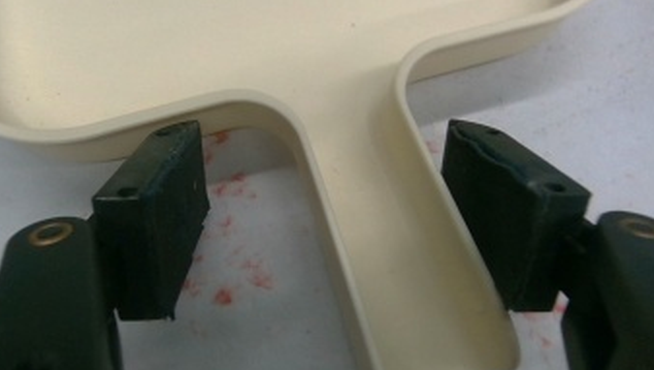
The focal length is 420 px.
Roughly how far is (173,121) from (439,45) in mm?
64

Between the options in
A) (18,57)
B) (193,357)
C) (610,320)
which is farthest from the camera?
(18,57)

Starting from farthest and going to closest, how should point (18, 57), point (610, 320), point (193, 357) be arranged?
1. point (18, 57)
2. point (193, 357)
3. point (610, 320)

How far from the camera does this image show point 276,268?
0.10 metres

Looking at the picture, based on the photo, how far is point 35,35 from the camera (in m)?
0.12

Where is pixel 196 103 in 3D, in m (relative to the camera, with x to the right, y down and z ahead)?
(-0.027, -0.017, 0.086)

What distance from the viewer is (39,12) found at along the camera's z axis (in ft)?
0.39

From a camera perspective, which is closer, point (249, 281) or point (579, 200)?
point (579, 200)

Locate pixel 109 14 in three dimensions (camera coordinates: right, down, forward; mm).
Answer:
(-65, -51, 121)

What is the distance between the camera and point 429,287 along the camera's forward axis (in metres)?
0.10

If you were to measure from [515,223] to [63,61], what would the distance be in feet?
0.40

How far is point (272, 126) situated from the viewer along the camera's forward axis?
108 mm

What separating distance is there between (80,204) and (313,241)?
0.06 metres

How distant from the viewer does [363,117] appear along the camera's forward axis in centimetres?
11.6

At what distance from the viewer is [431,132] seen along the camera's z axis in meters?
0.12

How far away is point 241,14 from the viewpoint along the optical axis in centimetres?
12.4

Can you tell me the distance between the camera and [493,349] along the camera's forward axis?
0.10 metres

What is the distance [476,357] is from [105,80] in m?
0.12

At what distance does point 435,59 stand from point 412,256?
0.05 meters

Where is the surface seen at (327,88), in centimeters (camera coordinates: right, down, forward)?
(0.0, -2.7, 11.8)

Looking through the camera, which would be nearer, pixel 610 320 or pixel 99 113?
pixel 610 320

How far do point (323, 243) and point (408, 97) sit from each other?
0.05m

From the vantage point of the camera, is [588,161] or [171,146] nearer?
[171,146]
